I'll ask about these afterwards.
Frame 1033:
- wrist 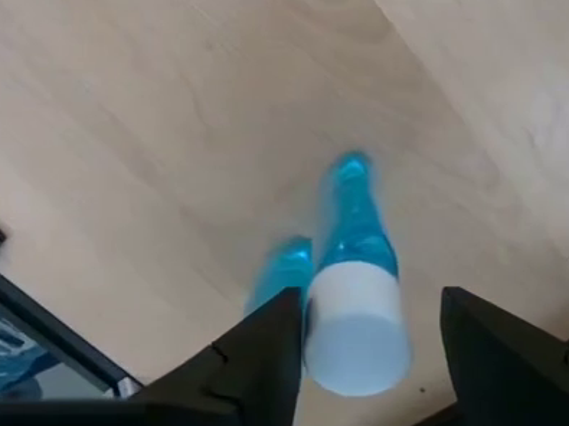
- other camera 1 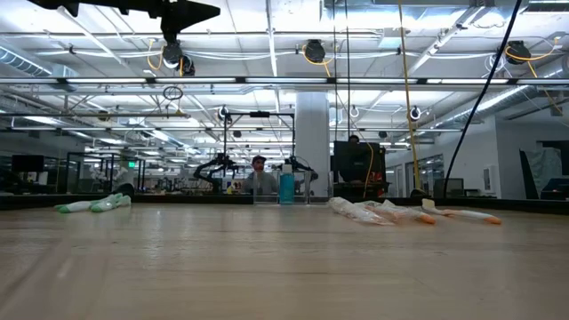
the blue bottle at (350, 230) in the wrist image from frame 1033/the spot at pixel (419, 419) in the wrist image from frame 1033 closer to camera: the blue bottle at (350, 230) in the wrist image from frame 1033
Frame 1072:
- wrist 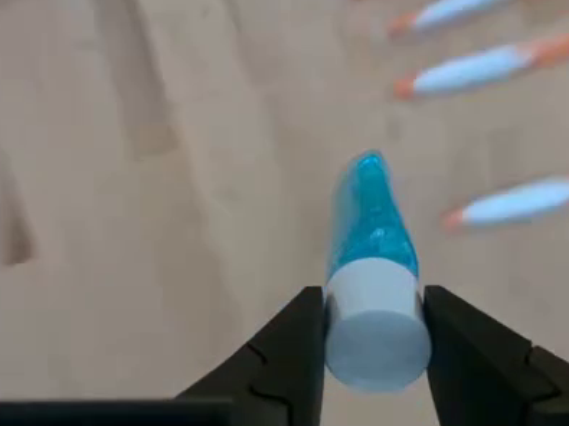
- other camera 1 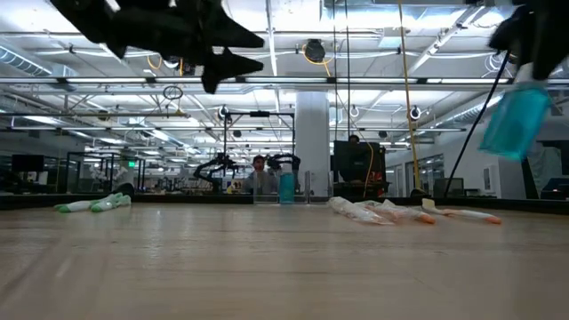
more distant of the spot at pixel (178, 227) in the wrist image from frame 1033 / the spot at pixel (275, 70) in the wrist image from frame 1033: the spot at pixel (178, 227) in the wrist image from frame 1033
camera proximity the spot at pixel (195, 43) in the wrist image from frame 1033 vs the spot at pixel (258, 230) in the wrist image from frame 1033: the spot at pixel (195, 43) in the wrist image from frame 1033
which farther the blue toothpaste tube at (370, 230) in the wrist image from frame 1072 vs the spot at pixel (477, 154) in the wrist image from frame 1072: the spot at pixel (477, 154) in the wrist image from frame 1072
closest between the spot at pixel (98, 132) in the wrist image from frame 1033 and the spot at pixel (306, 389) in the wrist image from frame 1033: the spot at pixel (98, 132) in the wrist image from frame 1033
